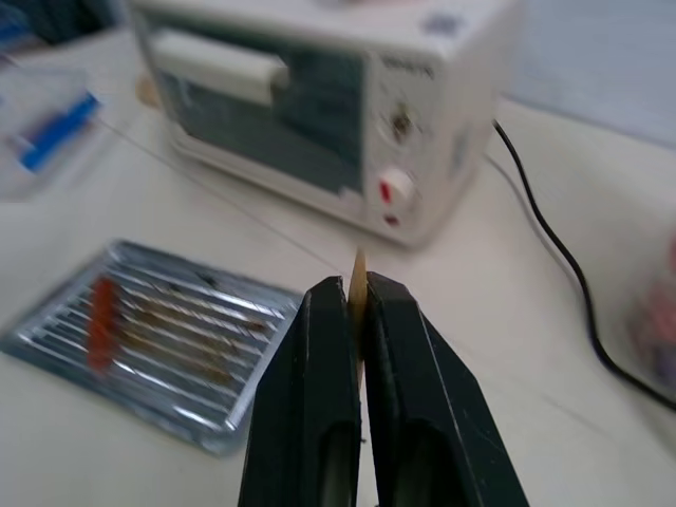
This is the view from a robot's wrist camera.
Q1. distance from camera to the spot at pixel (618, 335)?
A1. 35.3cm

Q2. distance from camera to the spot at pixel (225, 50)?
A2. 34.4cm

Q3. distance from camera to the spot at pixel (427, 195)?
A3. 34.3cm

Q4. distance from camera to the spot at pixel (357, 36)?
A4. 29.5cm

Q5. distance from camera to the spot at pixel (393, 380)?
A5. 6.3cm

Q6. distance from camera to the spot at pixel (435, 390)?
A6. 6.3cm

